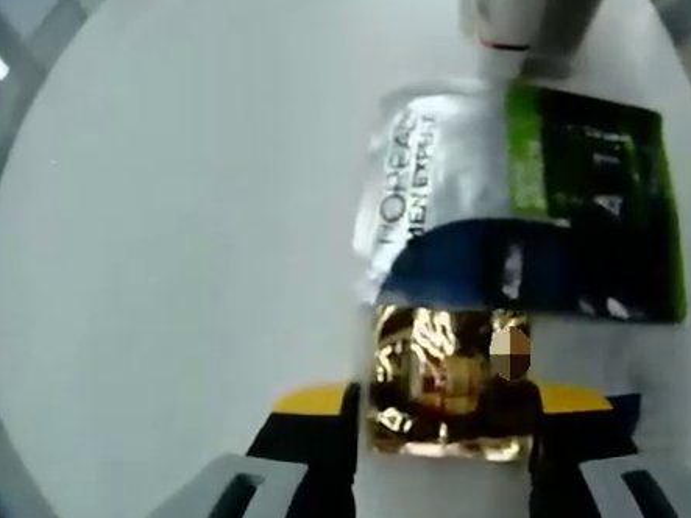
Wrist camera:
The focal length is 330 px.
From this vantage point, how far off is the crinkled gold foil packet near (x=448, y=381)? Measure in meters. Answer in JSON. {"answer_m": 0.118}
The surface at (x=613, y=311) or the surface at (x=194, y=392), farther from camera? Answer in JSON. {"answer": "surface at (x=194, y=392)"}
closer one? the surface at (x=375, y=155) / the surface at (x=581, y=301)
Answer in JSON. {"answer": "surface at (x=581, y=301)"}
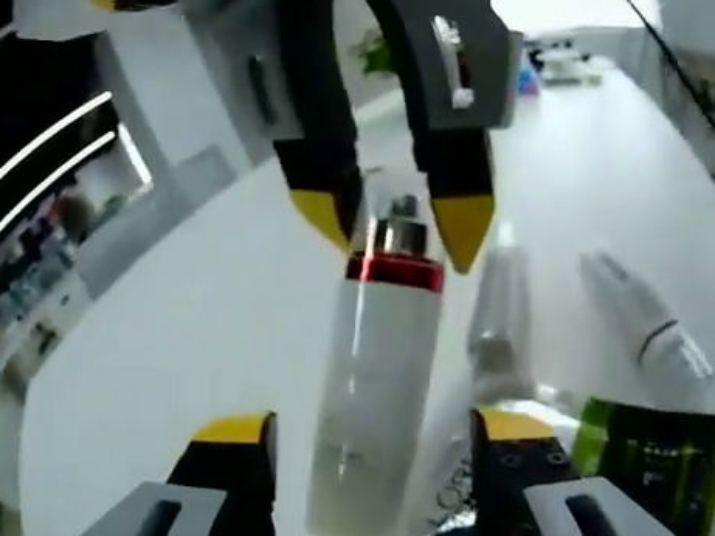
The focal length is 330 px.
From this vantage point, how far off is the tall frosted bottle near (x=377, y=403)? Measure in meters. Answer in JSON. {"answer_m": 0.110}
The white table near (x=191, y=310) or the surface at (x=310, y=315), farther from camera? Answer in JSON. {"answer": "white table near (x=191, y=310)"}
closer one? the surface at (x=528, y=65) / the white tube near (x=641, y=326)
Answer in JSON. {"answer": "white tube near (x=641, y=326)"}
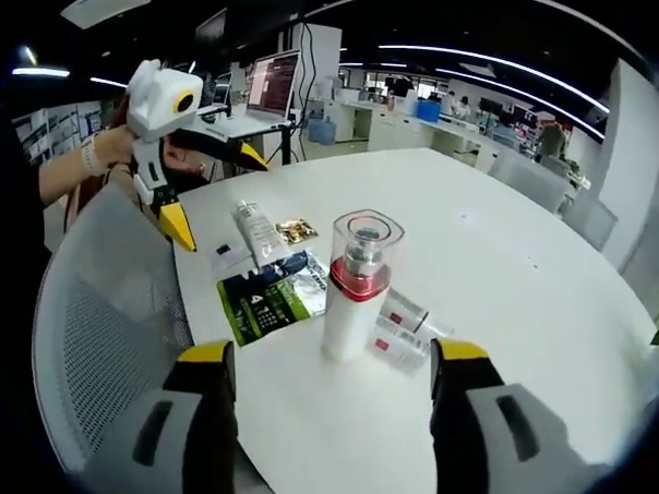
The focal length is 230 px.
From this vantage point, how far off is the surface at (x=322, y=397)? Measure in meters. Answer in JSON. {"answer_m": 0.196}
The surface at (x=467, y=282) or the pump bottle near (x=354, y=290), farther from camera? Answer in JSON. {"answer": "surface at (x=467, y=282)"}
closer one? the surface at (x=261, y=132) / the surface at (x=200, y=253)
Answer in JSON. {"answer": "surface at (x=200, y=253)"}
